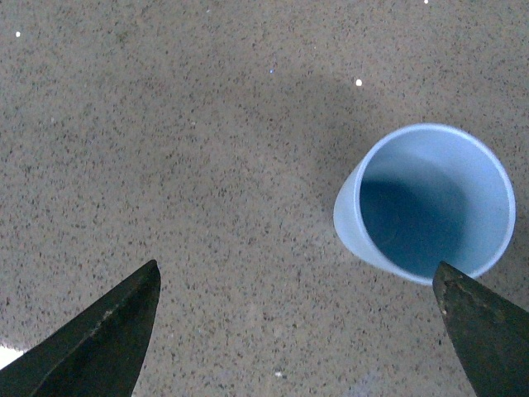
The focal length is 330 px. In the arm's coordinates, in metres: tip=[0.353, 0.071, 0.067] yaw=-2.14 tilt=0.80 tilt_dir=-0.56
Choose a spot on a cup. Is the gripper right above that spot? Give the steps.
Cup: at (426, 200)
Going straight down, the gripper lands at: (274, 287)
Gap right in the image ≈ 0.101 m
Gap up in the image ≈ 0.056 m
Image right, in the arm's axes = (cos(yaw), sin(yaw)) = (cos(-2.14), sin(-2.14)) = (-0.539, -0.842)
Image up, in the arm's axes = (-sin(yaw), cos(yaw)) = (0.842, -0.539)
Move = gap right * image right + gap up * image up = 0.101 * (-0.539, -0.842) + 0.056 * (0.842, -0.539) = (-0.007, -0.115) m
New position = tip + move = (0.353, 0.071) + (-0.007, -0.115) = (0.346, -0.044) m
Distance to move = sqrt((-0.007)^2 + (-0.115)^2) = 0.115 m
Lined up (within 0.02 m)? 0.115 >= 0.02, so no
